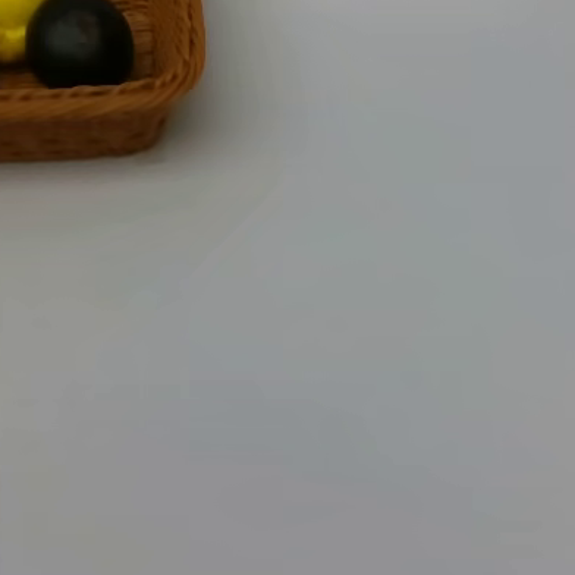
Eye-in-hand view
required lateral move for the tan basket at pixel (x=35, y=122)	left
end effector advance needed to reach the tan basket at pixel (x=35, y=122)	38.2cm
